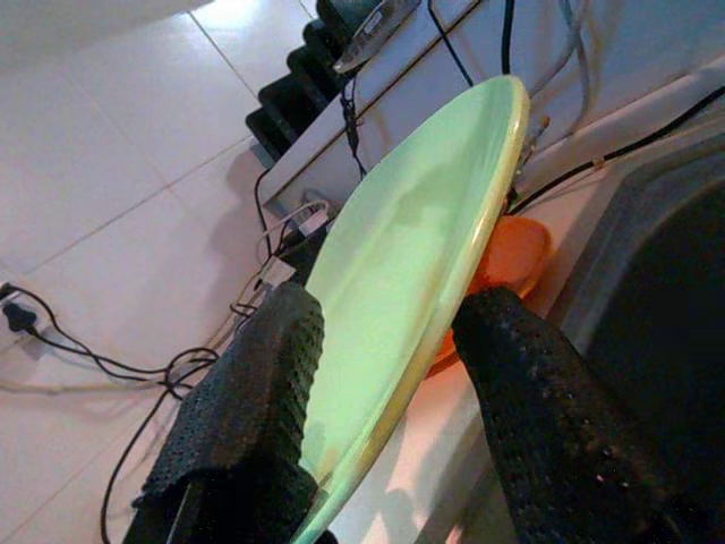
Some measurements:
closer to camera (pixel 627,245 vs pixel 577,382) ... pixel 577,382
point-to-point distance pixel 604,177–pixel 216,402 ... 42 centimeters
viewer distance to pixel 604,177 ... 40 centimeters
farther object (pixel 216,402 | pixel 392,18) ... pixel 392,18
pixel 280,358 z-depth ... 7 centimeters
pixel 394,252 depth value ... 21 centimeters
